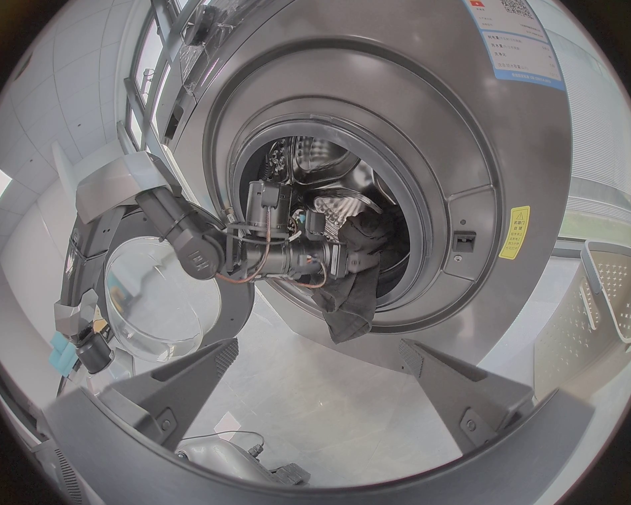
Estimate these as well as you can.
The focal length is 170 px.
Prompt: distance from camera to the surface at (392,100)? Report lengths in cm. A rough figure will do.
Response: Close to 10 centimeters.

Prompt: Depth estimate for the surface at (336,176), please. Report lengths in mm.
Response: About 462 millimeters.

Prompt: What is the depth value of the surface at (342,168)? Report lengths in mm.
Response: Estimated at 435 millimeters.

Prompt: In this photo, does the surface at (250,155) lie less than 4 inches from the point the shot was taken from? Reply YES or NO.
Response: NO.

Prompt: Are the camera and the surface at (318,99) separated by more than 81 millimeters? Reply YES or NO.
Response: YES.

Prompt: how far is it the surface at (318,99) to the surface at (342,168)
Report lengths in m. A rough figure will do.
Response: Straight line: 0.33 meters.

